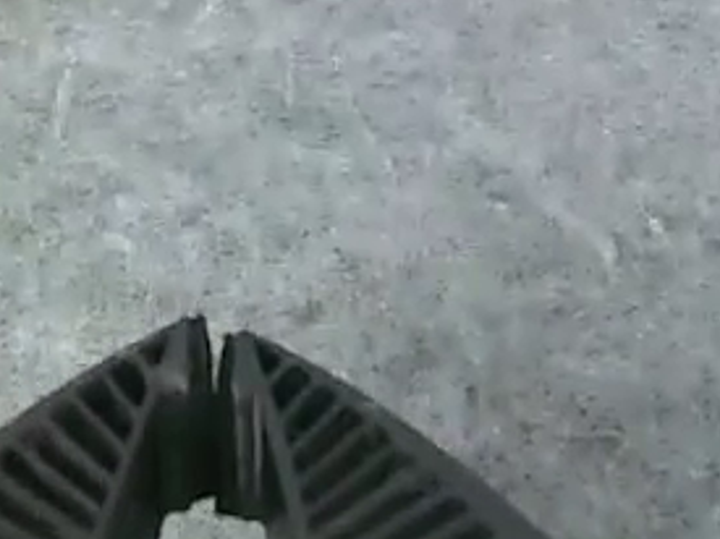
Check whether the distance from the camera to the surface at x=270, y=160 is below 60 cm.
Yes.
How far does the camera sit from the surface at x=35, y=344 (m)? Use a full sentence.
From the viewpoint of this photo, the surface at x=35, y=344 is 0.208 m away.
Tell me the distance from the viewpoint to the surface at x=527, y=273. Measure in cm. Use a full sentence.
The distance between the lens and the surface at x=527, y=273 is 21.1 cm.
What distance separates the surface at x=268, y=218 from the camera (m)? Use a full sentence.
The surface at x=268, y=218 has a depth from the camera of 0.217 m.
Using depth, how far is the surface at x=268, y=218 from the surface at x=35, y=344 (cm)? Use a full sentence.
The straight-line distance between the surface at x=268, y=218 and the surface at x=35, y=344 is 4.7 cm.
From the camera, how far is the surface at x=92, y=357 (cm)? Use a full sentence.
The distance between the lens and the surface at x=92, y=357 is 20.7 cm.
